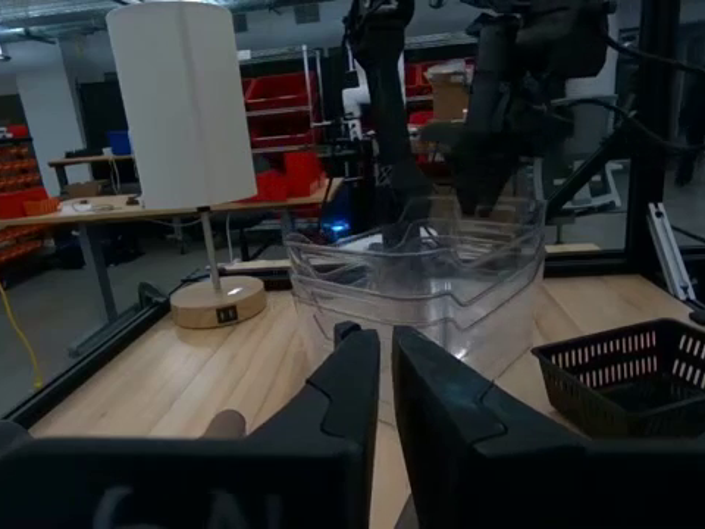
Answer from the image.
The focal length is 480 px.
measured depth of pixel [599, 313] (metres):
0.60
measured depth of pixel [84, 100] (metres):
4.56
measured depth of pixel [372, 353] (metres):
0.09
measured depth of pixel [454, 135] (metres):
0.52
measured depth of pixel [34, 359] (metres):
2.33
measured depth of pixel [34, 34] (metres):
4.44
